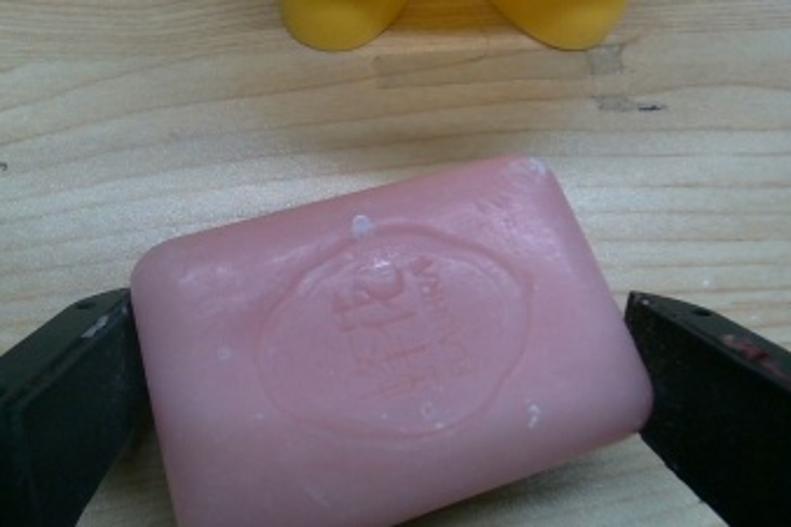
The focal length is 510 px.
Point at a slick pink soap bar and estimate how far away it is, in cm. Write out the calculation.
Location: (394, 361)
Edges: (349, 195), (427, 511)
Size in the image = sqrt((427 - 349)**2 + (511 - 195)**2) = 325 px
Real size ~ 5.0 cm
Depth = focal length * real size / size in the image = 510 * 5.0 / 325 = 7.8 cm
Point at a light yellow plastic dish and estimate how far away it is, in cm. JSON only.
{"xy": [331, 24], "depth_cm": 11.9}
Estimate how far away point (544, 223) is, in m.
0.08
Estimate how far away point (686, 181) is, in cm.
12.3
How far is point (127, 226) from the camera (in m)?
0.11
